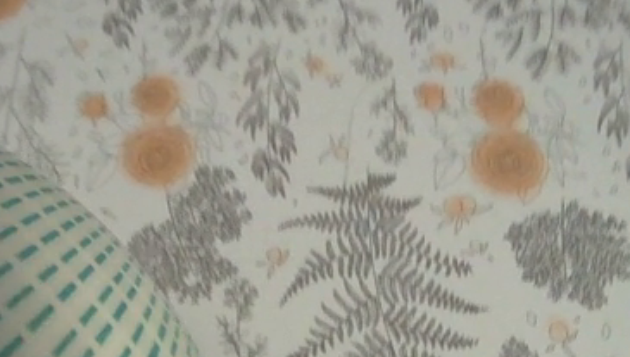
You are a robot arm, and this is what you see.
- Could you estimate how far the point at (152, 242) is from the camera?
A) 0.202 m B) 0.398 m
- B
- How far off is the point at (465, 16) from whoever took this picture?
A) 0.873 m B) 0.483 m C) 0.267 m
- B
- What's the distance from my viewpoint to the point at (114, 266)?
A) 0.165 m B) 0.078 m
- B
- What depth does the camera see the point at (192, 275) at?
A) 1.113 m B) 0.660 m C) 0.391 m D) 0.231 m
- C
